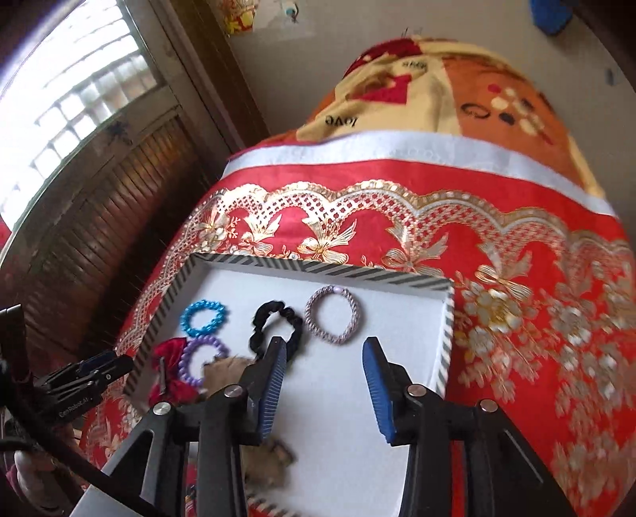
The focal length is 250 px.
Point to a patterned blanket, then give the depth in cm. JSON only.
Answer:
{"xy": [437, 100], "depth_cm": 27.0}

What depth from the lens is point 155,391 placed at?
0.745ft

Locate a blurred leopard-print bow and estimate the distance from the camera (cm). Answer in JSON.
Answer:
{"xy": [231, 368], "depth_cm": 17.4}

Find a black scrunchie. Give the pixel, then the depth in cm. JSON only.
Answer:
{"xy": [274, 326], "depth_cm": 25.4}

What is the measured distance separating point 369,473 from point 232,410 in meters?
0.159

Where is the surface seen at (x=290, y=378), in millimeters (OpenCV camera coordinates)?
(-28, 91, 219)

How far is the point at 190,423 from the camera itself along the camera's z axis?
62 mm

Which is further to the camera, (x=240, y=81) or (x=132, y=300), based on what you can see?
(x=240, y=81)

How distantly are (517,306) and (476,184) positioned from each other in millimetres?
150

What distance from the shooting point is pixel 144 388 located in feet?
0.791

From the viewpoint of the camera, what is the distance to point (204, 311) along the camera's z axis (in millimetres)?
294

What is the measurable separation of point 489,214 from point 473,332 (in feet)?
0.463

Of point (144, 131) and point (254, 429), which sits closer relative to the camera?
point (254, 429)

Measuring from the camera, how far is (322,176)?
32.4 centimetres

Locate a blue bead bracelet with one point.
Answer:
(203,317)

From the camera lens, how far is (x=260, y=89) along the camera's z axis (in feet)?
1.814

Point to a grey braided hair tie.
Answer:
(332, 320)

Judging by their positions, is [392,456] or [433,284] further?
[433,284]

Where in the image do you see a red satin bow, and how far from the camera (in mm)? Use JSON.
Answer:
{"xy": [172, 374], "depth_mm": 241}

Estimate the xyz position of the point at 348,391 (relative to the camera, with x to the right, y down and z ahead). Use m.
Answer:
(0.025, 0.095, 0.198)

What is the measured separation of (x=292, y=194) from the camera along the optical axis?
33.6 centimetres

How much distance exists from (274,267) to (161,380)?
0.637 feet

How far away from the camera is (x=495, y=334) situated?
185 millimetres
